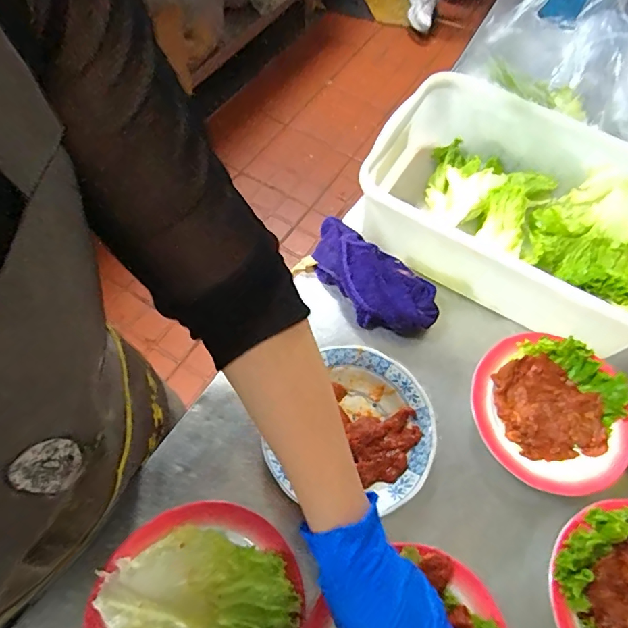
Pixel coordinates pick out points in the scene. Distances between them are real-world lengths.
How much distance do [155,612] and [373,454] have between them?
223 millimetres

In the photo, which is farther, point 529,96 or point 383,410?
point 529,96

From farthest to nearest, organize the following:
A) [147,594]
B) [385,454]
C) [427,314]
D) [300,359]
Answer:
1. [427,314]
2. [385,454]
3. [147,594]
4. [300,359]

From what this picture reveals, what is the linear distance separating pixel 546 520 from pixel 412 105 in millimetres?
476

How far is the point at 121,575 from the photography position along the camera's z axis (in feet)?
1.253

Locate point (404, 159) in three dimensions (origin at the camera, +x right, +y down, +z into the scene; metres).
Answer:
(0.135, -0.227, 0.686)

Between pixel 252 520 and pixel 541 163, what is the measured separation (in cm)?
54.4

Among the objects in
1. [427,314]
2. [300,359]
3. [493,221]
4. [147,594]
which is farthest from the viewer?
[493,221]

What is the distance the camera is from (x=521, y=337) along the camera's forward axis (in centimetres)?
49.8

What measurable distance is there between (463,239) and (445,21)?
5.810ft

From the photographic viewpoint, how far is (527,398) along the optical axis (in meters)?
0.483

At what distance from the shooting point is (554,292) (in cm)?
45.4

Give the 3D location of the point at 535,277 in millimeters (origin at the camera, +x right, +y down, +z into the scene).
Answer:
(219, -36, 451)

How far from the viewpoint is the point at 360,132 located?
5.901 ft

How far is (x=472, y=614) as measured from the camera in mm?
382

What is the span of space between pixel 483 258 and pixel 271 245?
25.0 centimetres

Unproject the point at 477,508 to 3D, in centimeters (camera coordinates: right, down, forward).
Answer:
(16.7, 19.7, 46.1)

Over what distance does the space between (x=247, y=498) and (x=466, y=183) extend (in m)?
0.444

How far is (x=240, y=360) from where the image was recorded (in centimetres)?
33.3

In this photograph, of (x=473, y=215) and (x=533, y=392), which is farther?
(x=473, y=215)

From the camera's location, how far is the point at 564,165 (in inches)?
22.59

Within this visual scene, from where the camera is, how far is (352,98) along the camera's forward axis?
1.853 metres

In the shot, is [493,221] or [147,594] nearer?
[147,594]
